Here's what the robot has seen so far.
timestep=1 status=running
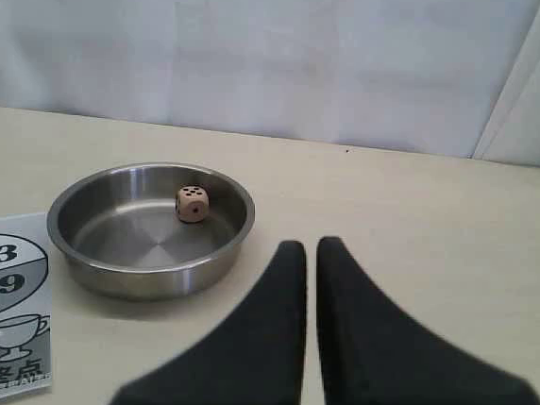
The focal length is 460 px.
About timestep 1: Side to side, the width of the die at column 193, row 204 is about 3 cm.
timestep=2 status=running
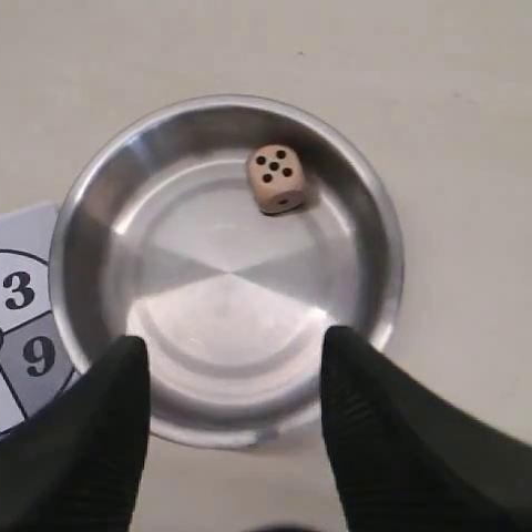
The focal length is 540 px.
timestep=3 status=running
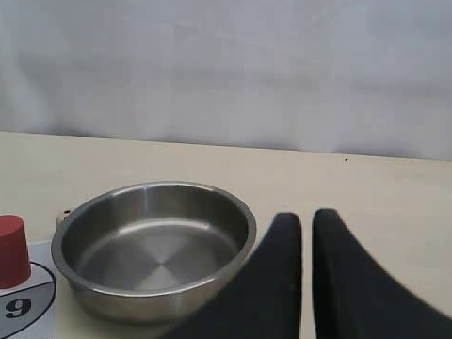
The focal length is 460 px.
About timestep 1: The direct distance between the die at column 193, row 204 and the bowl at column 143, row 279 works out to 13 cm.
